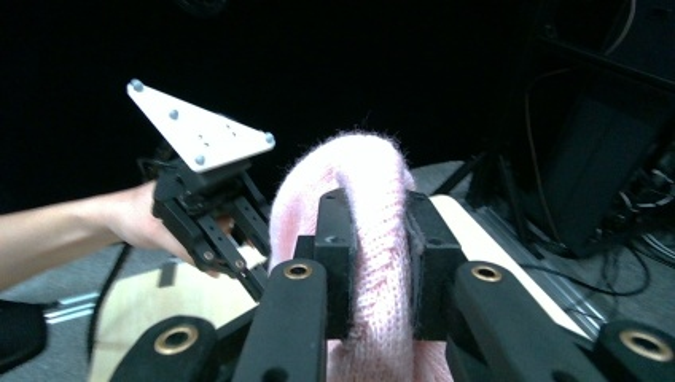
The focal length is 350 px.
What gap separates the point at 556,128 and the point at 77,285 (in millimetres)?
1881

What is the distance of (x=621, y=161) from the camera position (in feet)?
3.64

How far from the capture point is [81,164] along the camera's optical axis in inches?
41.35

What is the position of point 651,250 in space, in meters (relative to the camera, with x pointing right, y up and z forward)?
(1.346, -0.256, 1.469)

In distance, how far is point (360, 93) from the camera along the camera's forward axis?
1.23 meters

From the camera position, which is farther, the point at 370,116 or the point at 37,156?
the point at 370,116

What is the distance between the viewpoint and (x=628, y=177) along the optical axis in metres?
1.11

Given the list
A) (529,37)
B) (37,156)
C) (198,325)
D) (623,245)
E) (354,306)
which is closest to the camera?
(198,325)

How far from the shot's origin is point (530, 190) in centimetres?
145.0

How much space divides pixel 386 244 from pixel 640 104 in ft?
4.31

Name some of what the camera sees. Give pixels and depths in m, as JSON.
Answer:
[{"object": "knit", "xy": [374, 207], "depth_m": 0.092}]

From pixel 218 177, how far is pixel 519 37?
4.258ft

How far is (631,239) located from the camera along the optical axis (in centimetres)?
145.3

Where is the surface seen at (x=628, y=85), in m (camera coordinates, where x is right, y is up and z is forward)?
(0.869, 0.316, 1.026)

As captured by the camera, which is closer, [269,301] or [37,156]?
[269,301]

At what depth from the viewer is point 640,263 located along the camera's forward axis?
141.7 centimetres

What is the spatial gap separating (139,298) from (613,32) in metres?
1.37

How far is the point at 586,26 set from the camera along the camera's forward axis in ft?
3.54
